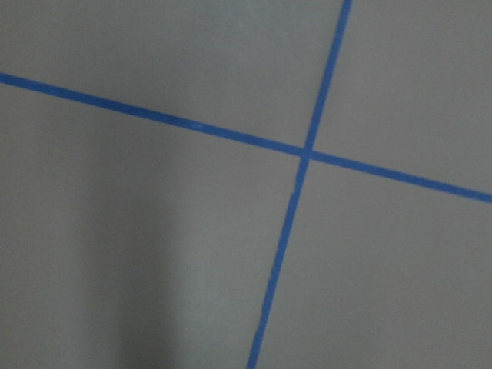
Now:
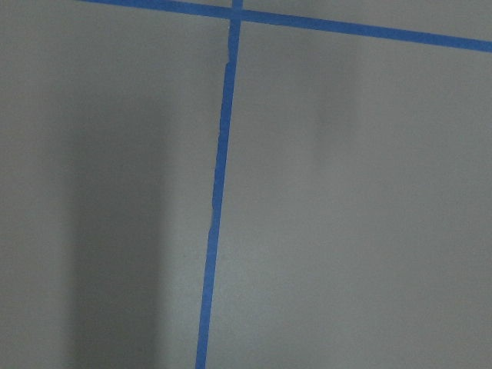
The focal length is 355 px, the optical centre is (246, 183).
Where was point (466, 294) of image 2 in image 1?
out of view
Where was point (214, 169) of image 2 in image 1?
[269, 281]
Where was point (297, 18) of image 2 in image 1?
[356, 163]
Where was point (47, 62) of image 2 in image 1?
[138, 175]
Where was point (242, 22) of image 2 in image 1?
[310, 161]
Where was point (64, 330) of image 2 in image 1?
out of view
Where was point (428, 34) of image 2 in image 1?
[461, 187]
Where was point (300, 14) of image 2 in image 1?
[359, 159]
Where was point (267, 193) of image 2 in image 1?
[311, 305]
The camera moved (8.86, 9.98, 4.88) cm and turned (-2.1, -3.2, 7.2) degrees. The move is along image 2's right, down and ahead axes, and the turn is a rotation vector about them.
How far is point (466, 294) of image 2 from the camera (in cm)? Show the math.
Same point in image 1: out of view, so can't triangulate
Estimated depth: about 36.5 cm
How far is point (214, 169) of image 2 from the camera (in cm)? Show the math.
Same point in image 1: (269, 281)
Lens distortion: small
Corrected for the turn = (269, 281) rotated by (2.1, 3.2, -7.2) degrees = (300, 263)
Parallax in y = 263 - 169 = 94 px
Pixels from centre = 263 - 183 = 80 px
Depth = (focal length * move down - pixels from centre * move ahead) / parallax = (355 * 9.98 - 80 * 4.88) / 94 = (3542.9 - 390.4) / 94 = 3152.5 / 94 = 33.5 cm
